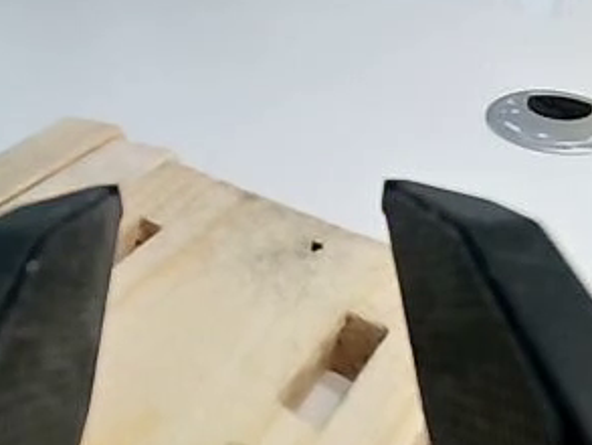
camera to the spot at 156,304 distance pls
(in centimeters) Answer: 17.9 cm
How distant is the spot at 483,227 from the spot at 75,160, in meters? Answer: 0.209 m
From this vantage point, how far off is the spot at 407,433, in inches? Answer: 5.9 in
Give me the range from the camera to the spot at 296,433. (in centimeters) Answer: 14.8 cm
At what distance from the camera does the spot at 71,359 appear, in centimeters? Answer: 7.8 cm
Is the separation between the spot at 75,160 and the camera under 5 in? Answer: No
